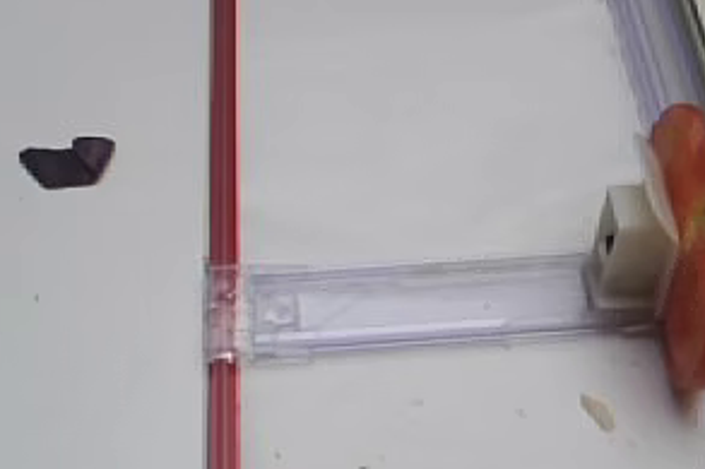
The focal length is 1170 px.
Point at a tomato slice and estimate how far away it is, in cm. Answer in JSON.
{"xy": [701, 301], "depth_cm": 34.7}
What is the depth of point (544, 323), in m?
0.403
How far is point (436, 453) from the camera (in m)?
0.377
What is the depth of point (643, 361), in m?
0.393
